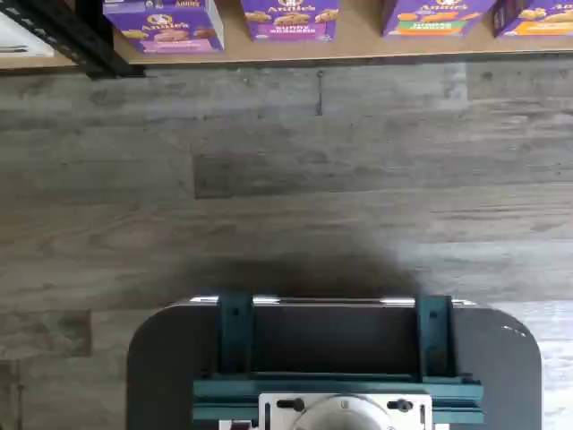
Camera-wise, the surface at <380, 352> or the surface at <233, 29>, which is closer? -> The surface at <380, 352>
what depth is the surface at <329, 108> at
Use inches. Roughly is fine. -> 39 in
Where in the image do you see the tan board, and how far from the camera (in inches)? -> <358, 48>, 36 in
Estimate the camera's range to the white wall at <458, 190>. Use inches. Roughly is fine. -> I don't see a white wall.
